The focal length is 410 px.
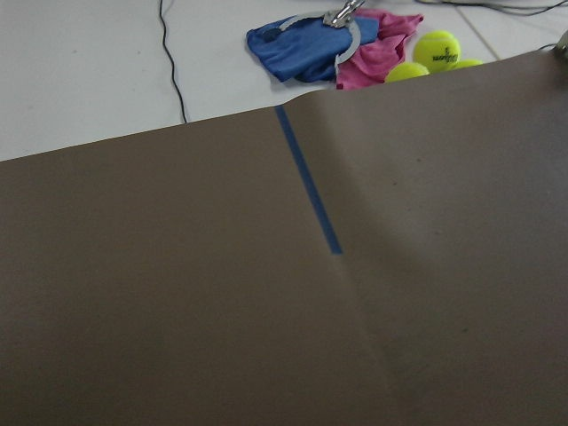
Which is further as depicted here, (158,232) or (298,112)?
(298,112)

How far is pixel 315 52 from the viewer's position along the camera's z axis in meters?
0.638

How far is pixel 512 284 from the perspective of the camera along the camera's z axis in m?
0.365

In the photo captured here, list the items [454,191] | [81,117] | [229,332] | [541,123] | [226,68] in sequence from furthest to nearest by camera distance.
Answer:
[226,68] > [81,117] > [541,123] > [454,191] > [229,332]

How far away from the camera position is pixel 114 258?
377 millimetres

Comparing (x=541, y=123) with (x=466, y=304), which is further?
(x=541, y=123)

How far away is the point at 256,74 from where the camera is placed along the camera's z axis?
0.653 metres

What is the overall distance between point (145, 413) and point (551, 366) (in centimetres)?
32.3

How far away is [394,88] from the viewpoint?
485mm

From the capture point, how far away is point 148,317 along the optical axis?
1.148 ft

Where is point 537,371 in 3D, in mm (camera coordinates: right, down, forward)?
(202, 125, 329)

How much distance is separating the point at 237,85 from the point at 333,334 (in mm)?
437

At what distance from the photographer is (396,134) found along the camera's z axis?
17.73 inches

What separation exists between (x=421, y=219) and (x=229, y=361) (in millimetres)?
219

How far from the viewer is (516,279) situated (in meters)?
0.368

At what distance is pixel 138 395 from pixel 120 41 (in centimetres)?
58.9

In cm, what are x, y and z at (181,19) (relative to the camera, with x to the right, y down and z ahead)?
(-18.0, -34.1, 72.0)

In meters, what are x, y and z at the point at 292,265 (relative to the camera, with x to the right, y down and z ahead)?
(0.007, 0.046, 0.373)

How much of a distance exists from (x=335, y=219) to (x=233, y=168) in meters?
0.118

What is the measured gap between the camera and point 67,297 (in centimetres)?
35.8

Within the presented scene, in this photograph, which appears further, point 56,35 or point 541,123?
point 56,35

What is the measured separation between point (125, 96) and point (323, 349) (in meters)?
0.492

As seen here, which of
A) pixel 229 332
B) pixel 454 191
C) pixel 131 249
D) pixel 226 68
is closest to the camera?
pixel 229 332
